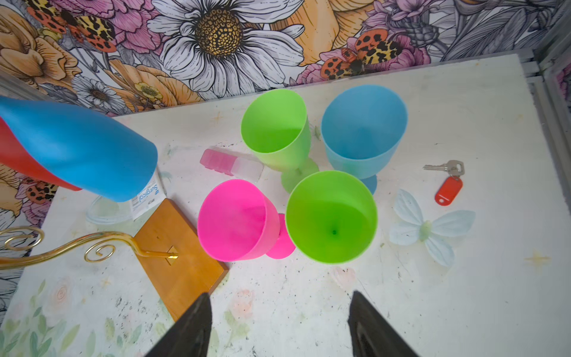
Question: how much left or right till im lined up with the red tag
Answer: 26.0 cm to the right.

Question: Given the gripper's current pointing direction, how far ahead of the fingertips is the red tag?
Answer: 21.3 cm.

